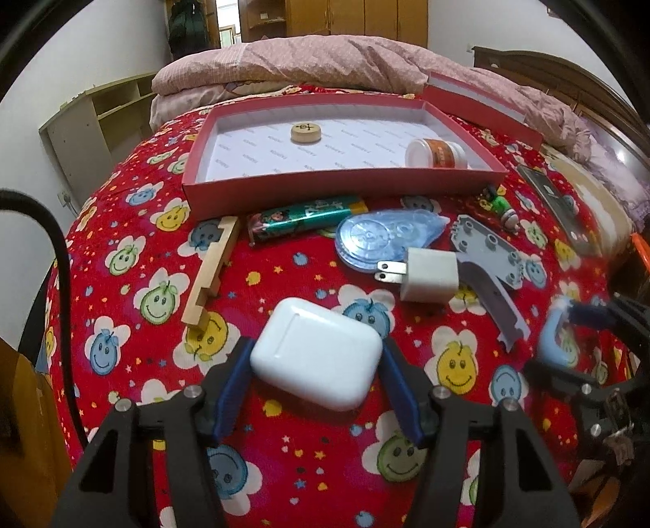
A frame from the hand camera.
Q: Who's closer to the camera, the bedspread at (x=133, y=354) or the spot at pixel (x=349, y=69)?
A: The bedspread at (x=133, y=354)
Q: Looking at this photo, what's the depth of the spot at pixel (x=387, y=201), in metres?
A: 0.185 m
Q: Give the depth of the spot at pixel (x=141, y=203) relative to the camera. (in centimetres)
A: 17.8 cm
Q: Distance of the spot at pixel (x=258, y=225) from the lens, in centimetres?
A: 15.3 cm
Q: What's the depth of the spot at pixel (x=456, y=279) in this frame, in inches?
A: 4.7 in
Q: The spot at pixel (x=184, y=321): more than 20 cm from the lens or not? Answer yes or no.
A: No
